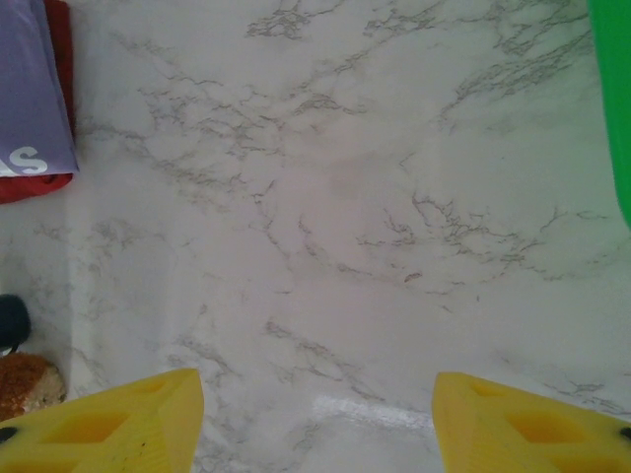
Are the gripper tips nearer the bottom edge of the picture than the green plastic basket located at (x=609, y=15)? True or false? True
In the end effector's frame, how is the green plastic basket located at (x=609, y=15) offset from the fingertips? Right: 115 millimetres, up: 89 millimetres and forward: 108 millimetres
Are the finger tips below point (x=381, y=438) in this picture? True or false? False
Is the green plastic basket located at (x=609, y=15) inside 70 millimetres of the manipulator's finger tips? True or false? False
